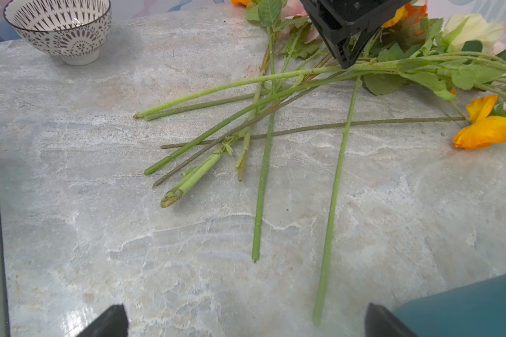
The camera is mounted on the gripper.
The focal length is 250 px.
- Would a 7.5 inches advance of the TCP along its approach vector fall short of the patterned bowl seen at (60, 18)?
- yes
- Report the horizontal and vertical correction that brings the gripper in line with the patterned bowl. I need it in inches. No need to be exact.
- left: 10 inches, up: 4 inches
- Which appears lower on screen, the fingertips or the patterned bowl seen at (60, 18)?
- the fingertips
